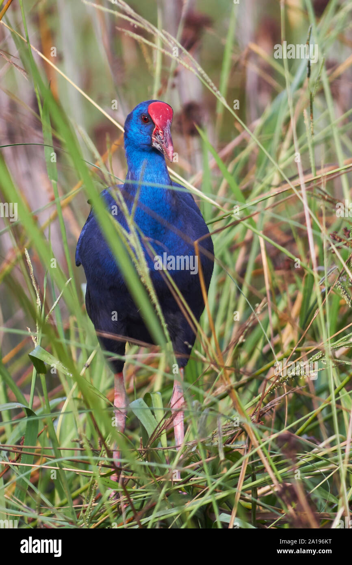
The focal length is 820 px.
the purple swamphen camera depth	93 cm
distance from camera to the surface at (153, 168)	93 cm
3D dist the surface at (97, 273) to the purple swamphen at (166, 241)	9 cm
